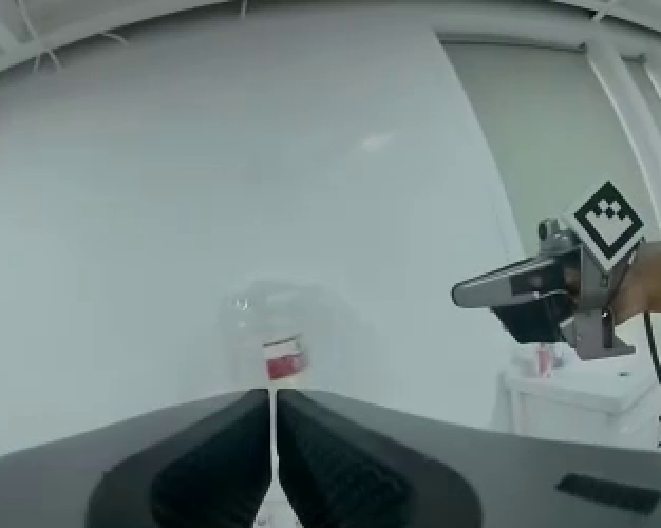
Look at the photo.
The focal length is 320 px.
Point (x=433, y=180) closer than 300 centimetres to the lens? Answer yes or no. Yes
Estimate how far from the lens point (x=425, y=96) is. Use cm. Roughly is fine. 130 centimetres
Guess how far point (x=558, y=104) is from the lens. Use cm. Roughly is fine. 166 centimetres
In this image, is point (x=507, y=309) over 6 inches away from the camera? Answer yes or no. Yes
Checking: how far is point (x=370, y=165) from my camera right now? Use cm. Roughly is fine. 121 centimetres
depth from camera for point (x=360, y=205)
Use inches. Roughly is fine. 46 inches
